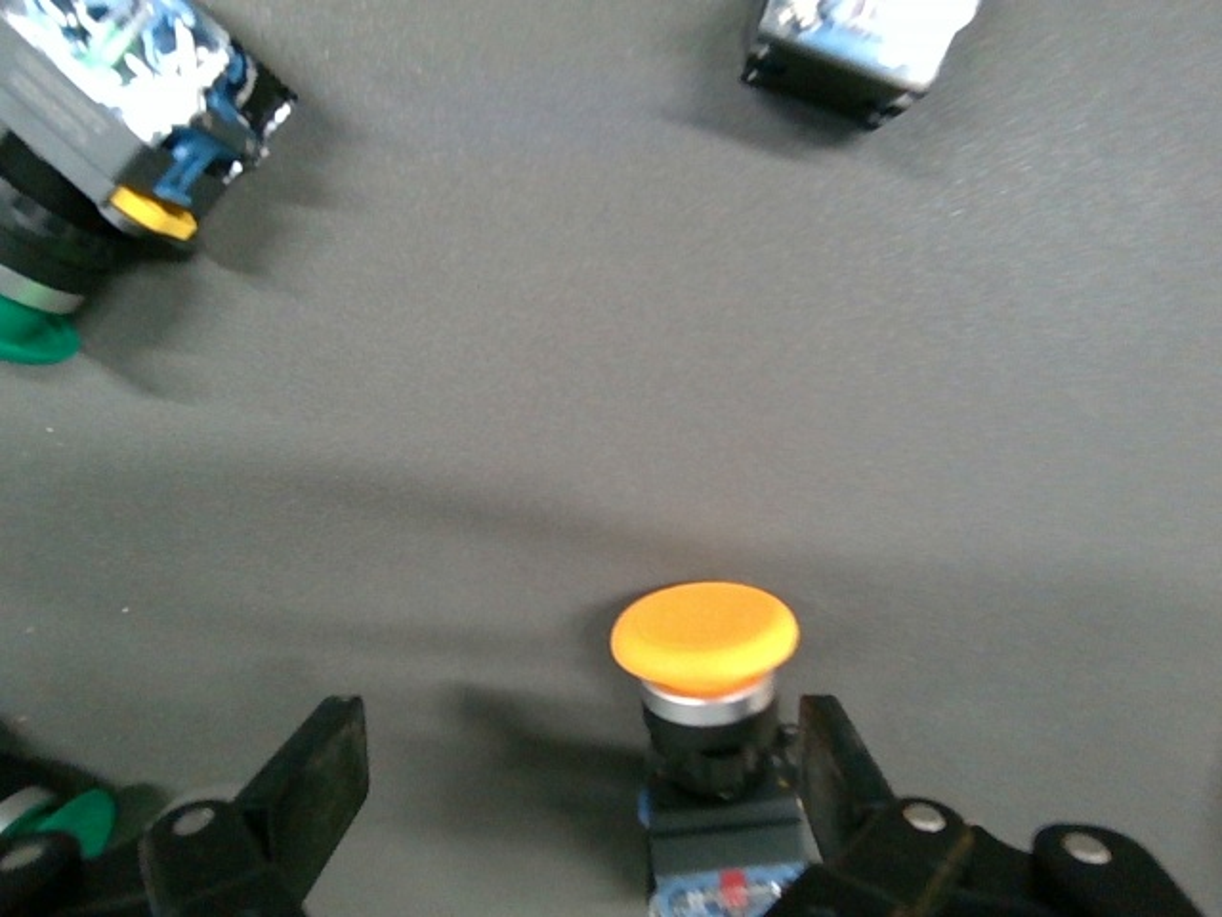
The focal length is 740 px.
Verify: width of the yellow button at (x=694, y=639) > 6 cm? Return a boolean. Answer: False
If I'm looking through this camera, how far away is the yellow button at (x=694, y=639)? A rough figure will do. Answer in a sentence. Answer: From the lens, the yellow button at (x=694, y=639) is about 6 in away.
